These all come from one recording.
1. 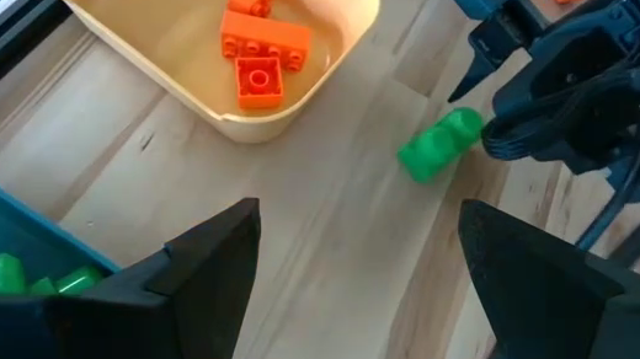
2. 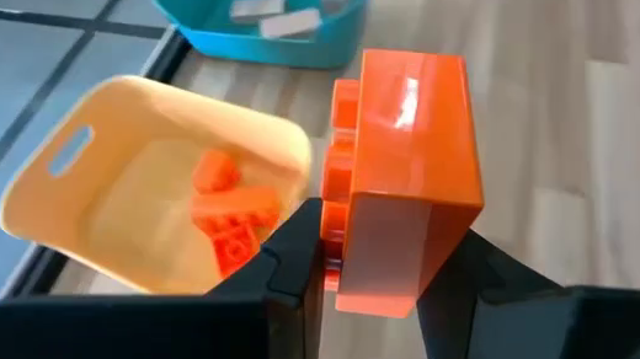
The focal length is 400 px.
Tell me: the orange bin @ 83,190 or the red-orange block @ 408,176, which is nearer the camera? the red-orange block
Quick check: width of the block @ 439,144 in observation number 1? 33 millimetres
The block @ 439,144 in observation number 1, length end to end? 72 millimetres
